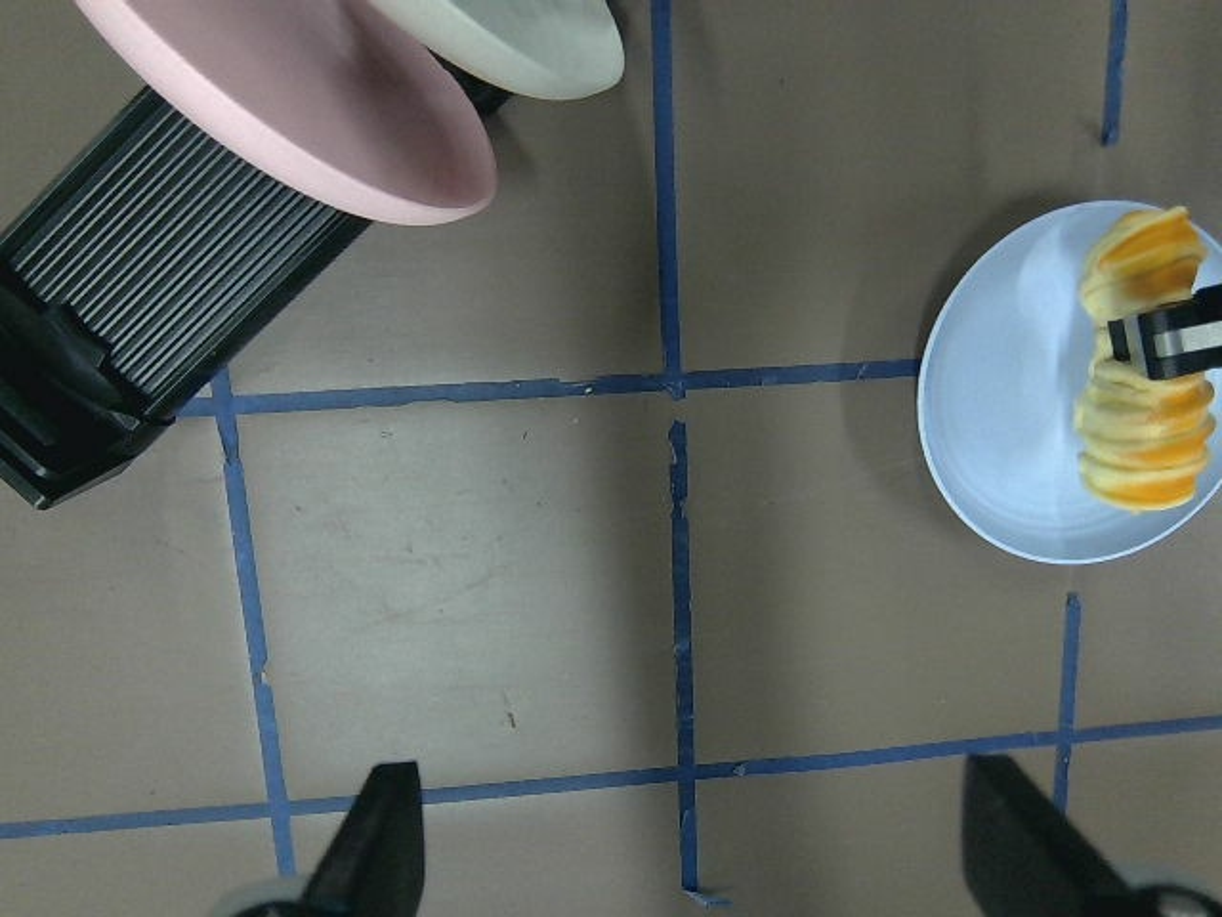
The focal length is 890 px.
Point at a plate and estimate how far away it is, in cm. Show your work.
Pixel: (1012, 342)
Edges: (1007, 235), (1109, 558)
Span in pixels = √((1109 − 1007)² + (558 − 235)²) = 339 px
Real span ≈ 19.7 cm
Depth = focal length × real span / span in pixels = 890 × 19.7 / 339 = 51.7 cm
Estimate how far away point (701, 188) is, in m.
0.470
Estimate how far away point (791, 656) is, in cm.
53.2
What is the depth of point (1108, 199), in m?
0.490
